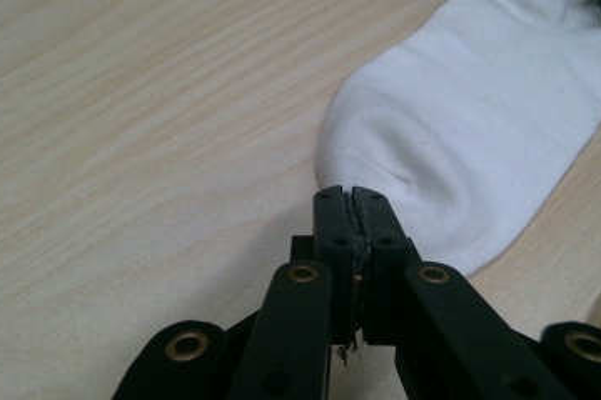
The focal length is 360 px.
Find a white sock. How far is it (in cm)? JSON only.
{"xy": [466, 117], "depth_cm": 13.8}
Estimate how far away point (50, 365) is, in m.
0.093
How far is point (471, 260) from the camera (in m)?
0.115
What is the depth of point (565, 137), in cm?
14.0
